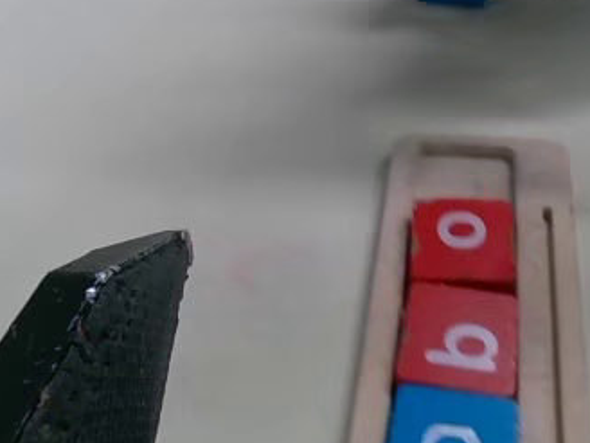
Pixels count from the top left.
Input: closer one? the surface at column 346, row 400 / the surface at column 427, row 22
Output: That would be the surface at column 346, row 400.
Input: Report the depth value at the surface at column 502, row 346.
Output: Roughly 0.190 metres.
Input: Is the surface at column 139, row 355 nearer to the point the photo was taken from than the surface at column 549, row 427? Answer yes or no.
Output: yes
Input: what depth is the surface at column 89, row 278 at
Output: Around 0.077 metres.
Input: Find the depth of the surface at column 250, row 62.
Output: The surface at column 250, row 62 sits about 0.293 metres away.
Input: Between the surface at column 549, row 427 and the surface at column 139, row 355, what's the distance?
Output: They're about 0.131 metres apart.
